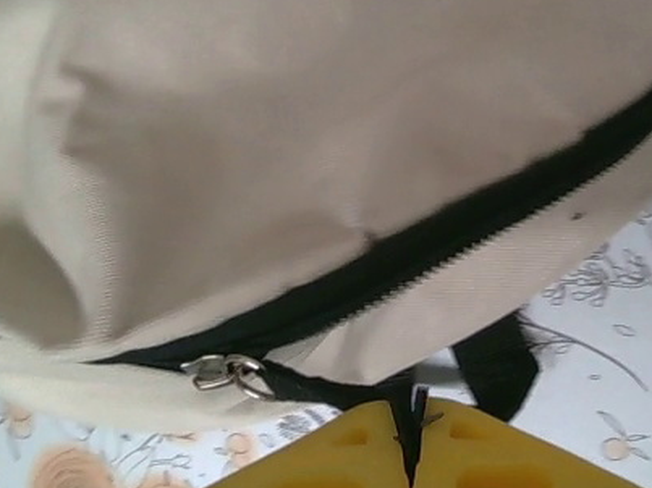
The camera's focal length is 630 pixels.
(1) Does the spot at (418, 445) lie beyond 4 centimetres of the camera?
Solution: Yes
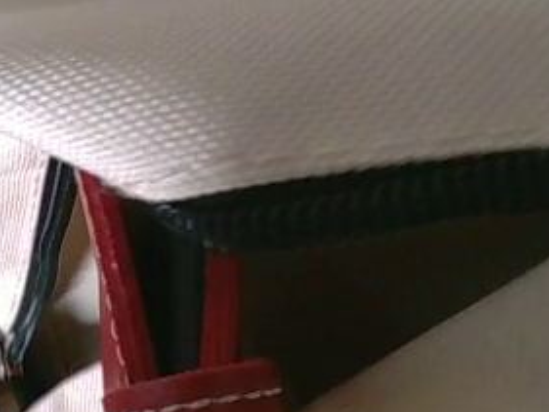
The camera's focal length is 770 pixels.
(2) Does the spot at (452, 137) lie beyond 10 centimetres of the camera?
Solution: No
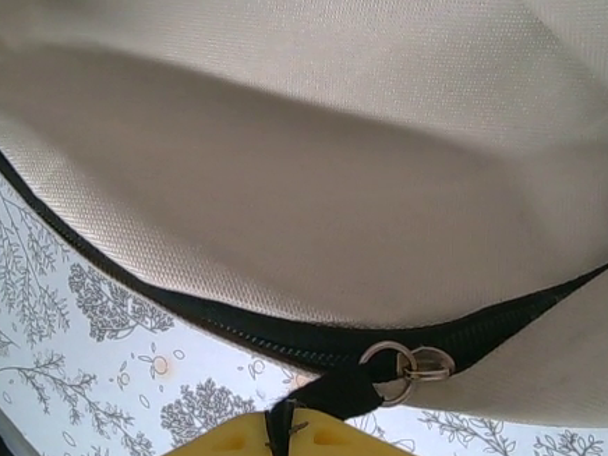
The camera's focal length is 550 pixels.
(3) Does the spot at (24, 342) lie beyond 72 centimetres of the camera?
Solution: No
